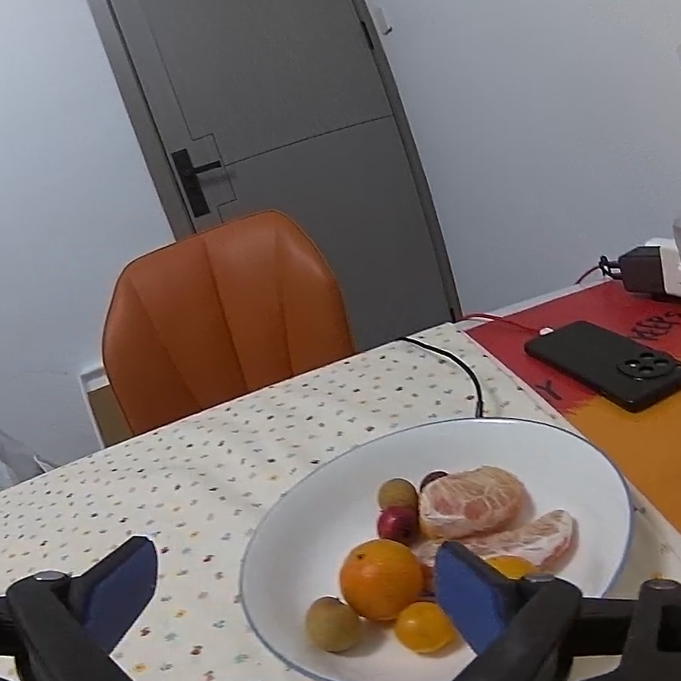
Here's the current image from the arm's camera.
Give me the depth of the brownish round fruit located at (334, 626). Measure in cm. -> 25.9 centimetres
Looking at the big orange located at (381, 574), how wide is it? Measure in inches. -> 1.6 inches
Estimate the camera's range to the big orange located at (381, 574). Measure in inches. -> 10.5 inches
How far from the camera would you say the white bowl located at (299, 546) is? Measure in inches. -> 13.2 inches
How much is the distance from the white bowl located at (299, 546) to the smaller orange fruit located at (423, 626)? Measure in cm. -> 10.6 centimetres
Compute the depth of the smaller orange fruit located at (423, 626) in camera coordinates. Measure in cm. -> 24.7 centimetres
